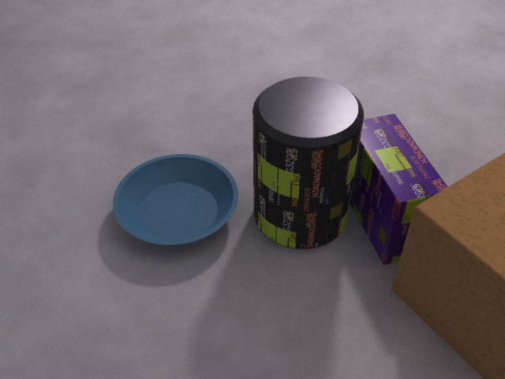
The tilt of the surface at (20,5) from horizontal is 0 degrees.
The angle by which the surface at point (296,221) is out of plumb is 0 degrees.
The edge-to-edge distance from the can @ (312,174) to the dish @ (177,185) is 0.012 m.
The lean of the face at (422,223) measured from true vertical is 0 degrees.
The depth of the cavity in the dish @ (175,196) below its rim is 0.016 m.
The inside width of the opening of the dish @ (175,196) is 0.089 m.
